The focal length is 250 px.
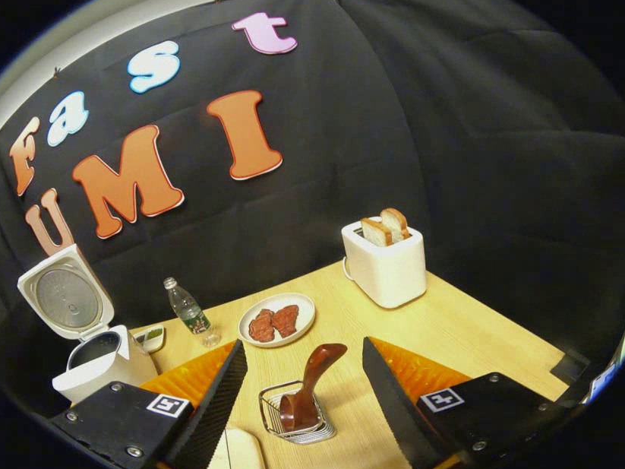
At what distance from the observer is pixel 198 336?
50.2cm

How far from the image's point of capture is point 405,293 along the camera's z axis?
43.9cm

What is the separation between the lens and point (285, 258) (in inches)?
29.64

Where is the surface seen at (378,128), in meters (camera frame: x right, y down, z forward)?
(0.219, -0.387, 0.701)

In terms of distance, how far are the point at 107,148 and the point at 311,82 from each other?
0.673 meters

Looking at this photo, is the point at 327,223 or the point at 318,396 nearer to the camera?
the point at 318,396

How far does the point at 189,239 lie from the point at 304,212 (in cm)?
35.9

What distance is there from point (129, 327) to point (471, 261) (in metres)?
1.268

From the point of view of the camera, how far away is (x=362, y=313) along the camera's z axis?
485 millimetres

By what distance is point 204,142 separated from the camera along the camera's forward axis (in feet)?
1.935

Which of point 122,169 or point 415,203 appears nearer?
point 122,169

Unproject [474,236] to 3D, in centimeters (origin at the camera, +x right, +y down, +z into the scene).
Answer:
(51.6, 0.5, 65.1)

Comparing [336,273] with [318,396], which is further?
[336,273]

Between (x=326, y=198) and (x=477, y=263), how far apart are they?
1.835 feet

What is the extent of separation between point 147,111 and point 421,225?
40.40 inches

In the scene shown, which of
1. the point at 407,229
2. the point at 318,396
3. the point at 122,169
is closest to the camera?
the point at 318,396

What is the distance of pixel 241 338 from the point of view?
52.1 cm

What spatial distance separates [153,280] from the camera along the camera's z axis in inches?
25.87

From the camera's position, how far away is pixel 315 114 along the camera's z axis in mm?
644

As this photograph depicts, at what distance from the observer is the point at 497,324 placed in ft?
0.982

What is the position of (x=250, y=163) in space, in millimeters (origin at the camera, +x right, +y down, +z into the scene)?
(-172, -229, 644)

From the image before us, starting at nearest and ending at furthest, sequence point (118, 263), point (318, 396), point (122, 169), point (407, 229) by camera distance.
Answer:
point (318, 396)
point (407, 229)
point (122, 169)
point (118, 263)

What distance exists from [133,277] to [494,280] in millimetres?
1183
